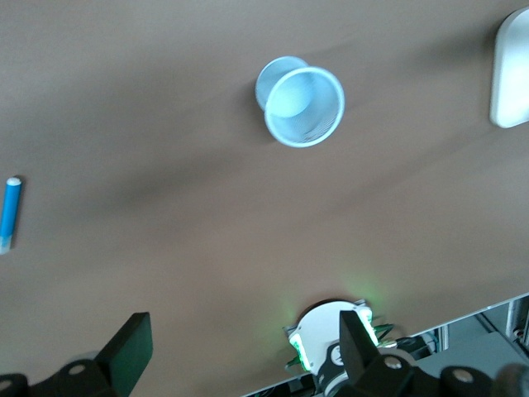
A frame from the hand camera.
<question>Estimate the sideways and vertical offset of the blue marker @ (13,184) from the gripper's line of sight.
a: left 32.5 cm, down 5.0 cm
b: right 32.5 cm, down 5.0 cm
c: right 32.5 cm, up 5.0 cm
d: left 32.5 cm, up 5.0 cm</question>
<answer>d</answer>
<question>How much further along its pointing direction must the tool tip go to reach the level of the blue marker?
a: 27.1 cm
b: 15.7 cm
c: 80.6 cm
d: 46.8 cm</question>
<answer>a</answer>
